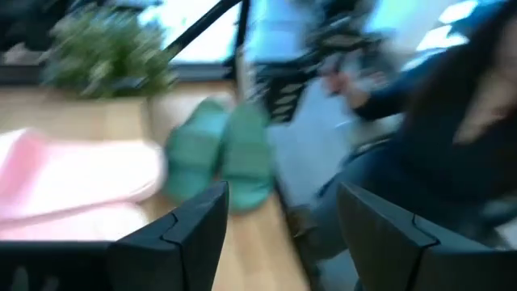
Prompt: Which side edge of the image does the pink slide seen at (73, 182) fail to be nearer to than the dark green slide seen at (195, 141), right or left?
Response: Right.

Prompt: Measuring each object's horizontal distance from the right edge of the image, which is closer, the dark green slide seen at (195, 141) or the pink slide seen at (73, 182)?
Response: The dark green slide.

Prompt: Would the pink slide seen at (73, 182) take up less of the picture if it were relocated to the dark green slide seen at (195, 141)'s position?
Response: Yes.

